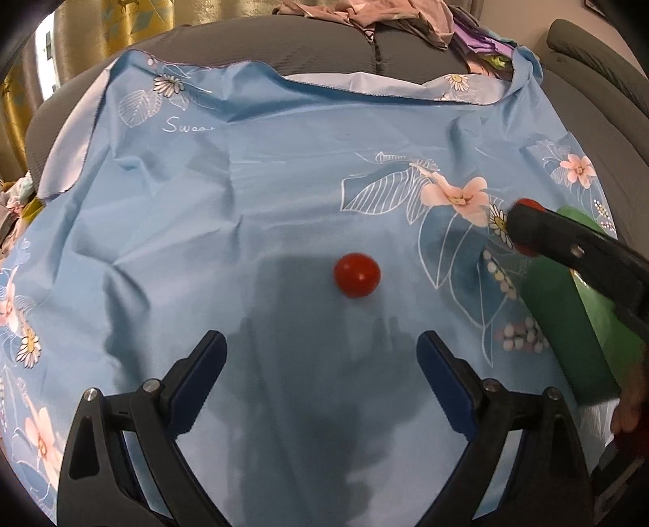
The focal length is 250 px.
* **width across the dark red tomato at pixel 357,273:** 3.0 cm
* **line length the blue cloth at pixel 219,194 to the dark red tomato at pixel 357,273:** 12.9 cm
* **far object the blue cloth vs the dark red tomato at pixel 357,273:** The blue cloth
